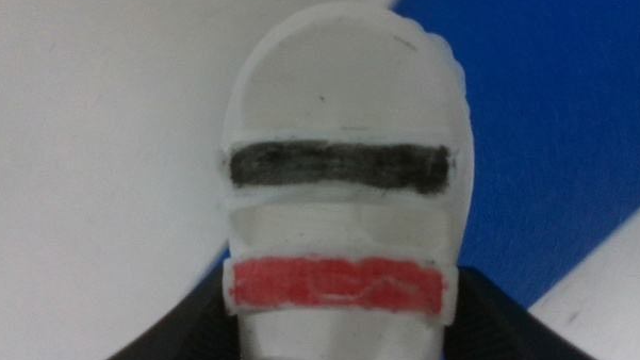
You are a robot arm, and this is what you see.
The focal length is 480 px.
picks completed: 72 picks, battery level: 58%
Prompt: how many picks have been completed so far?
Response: 72 picks

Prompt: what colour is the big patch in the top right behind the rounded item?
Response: bright blue

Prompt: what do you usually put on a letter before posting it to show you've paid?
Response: a postage stamp

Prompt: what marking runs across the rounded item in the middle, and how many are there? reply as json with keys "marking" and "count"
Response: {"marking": "coloured stripes", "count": 2}

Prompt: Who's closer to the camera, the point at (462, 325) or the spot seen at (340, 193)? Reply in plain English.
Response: In the comparison between the point at (462, 325) and the spot seen at (340, 193), the closer to the camera is the spot seen at (340, 193).

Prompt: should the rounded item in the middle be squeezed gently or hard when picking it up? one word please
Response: gently

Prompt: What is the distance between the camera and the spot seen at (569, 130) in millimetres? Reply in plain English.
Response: The estimated depth of the spot seen at (569, 130) from the camera is 152 millimeters.

